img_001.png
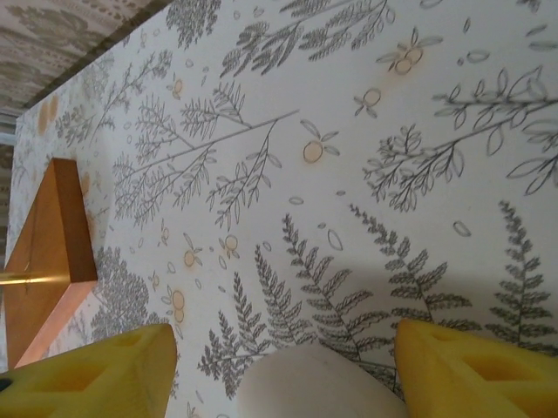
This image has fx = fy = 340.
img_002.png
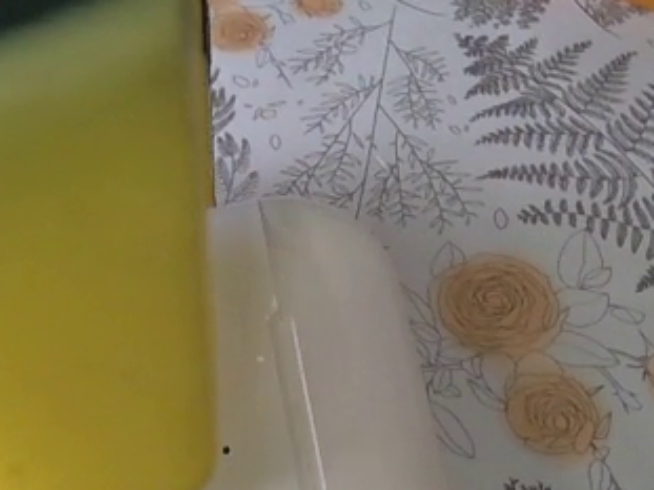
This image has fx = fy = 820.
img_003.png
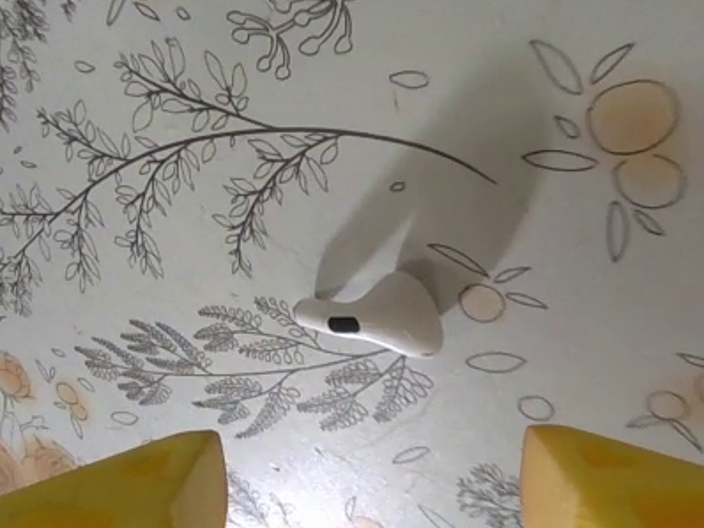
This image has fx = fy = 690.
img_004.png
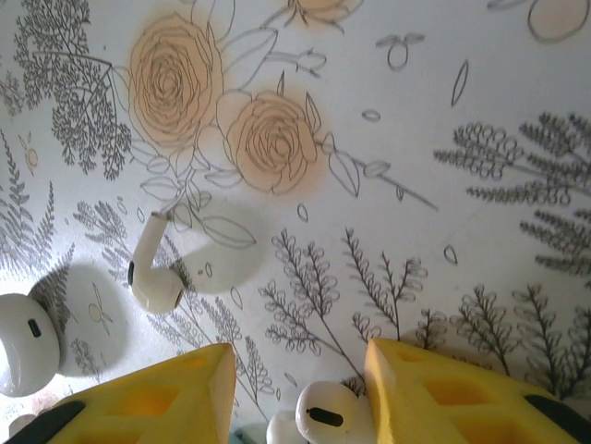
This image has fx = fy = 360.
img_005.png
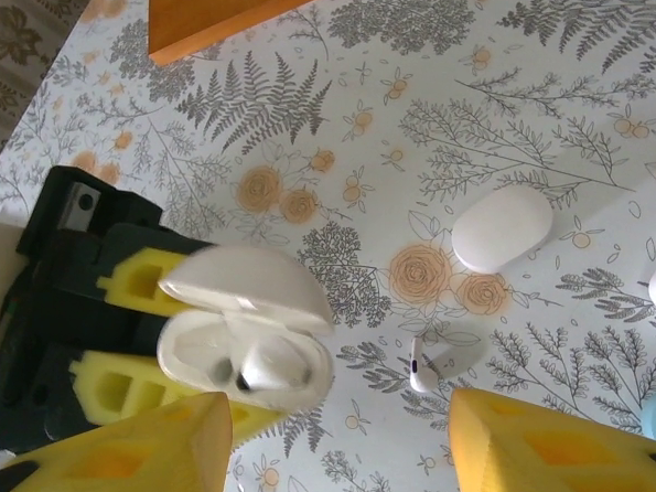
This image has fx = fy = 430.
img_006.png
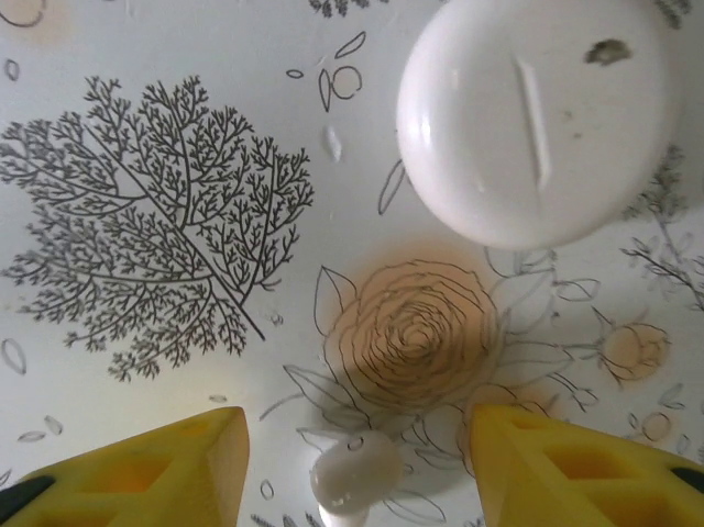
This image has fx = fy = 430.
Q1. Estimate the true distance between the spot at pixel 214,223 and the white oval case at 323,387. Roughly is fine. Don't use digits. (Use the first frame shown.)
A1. Four inches

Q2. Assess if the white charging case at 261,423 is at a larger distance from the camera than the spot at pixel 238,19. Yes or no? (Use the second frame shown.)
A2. No

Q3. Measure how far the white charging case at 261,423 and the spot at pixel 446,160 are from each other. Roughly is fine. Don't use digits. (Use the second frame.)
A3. Nine inches

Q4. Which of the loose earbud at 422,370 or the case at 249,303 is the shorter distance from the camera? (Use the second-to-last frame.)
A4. The case

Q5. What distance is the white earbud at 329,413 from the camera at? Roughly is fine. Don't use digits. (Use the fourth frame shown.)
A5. Four inches

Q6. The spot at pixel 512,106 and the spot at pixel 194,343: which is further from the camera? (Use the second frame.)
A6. The spot at pixel 512,106

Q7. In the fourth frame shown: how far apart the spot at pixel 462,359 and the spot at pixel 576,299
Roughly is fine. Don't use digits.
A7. One inch

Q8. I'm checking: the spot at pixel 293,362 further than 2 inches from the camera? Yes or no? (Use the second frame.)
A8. Yes

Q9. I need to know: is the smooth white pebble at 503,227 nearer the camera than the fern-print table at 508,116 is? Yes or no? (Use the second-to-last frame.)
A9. Yes

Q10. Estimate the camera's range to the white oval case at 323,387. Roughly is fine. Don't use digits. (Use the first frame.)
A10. Four inches

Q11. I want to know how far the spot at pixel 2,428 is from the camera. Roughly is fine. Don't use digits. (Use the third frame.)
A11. Nine inches

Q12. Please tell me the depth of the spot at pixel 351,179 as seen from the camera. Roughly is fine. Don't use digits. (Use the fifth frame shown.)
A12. Thirteen inches

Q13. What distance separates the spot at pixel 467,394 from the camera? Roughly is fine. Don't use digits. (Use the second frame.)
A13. Ten inches

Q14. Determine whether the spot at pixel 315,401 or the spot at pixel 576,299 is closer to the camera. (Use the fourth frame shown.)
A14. The spot at pixel 576,299

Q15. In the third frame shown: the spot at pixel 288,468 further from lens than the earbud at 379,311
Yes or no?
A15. Yes

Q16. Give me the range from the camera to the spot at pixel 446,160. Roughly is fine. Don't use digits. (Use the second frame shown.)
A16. Twelve inches

